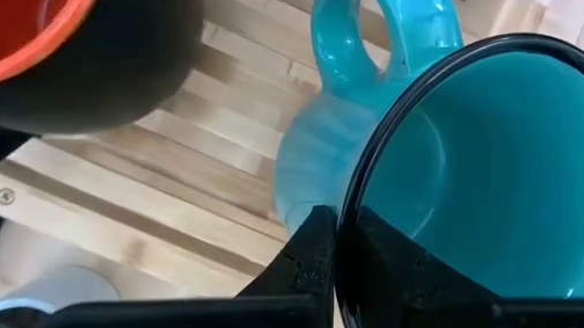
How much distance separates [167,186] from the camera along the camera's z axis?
24.9 cm

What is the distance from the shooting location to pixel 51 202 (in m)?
0.245

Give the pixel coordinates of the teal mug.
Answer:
[490,167]

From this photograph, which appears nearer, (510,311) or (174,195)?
(510,311)

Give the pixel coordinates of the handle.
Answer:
(380, 22)

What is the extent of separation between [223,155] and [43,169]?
117mm

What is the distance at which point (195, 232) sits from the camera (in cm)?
24.7

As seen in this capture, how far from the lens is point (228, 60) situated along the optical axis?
25.1 cm

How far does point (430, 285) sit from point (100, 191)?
23.8 cm

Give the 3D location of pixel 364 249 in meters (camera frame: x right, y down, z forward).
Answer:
(0.016, 0.019, 0.082)

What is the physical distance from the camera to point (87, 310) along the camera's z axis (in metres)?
0.036

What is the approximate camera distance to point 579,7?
32.1cm

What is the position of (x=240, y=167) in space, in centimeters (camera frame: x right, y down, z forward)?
(-3.4, 0.2, 24.8)

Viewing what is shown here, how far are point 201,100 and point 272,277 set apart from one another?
202 mm

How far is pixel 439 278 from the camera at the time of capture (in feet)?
0.208

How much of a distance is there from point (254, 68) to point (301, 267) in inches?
7.90

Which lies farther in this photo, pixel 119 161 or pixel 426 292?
pixel 119 161

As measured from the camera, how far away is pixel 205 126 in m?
0.248

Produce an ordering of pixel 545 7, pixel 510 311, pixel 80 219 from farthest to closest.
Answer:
pixel 545 7 > pixel 80 219 > pixel 510 311
